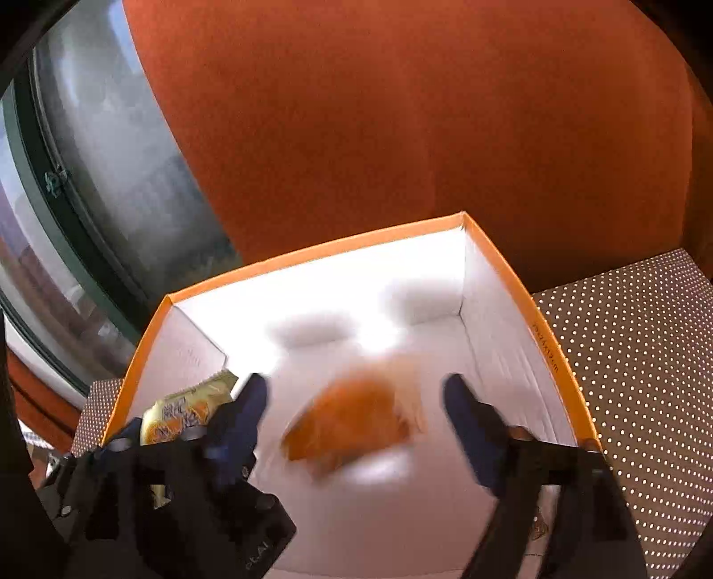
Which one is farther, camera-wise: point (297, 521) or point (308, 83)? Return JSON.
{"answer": "point (297, 521)"}

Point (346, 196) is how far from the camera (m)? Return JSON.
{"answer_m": 0.190}

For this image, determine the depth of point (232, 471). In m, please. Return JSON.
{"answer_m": 0.068}

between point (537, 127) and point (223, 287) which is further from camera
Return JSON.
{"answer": "point (223, 287)"}

